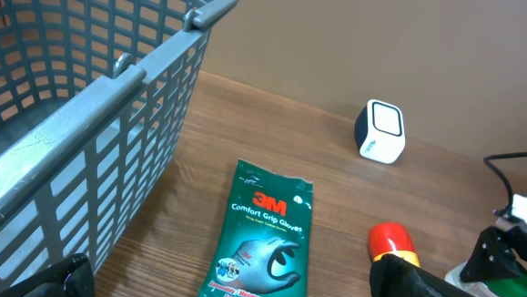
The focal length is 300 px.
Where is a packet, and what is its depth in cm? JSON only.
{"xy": [252, 291], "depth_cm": 35.6}
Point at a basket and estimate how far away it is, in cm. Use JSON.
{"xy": [70, 71], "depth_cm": 46.3}
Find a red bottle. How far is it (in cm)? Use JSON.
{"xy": [388, 240], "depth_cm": 43.6}
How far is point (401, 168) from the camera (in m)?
0.665
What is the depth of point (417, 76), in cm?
67.0
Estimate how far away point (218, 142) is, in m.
0.563
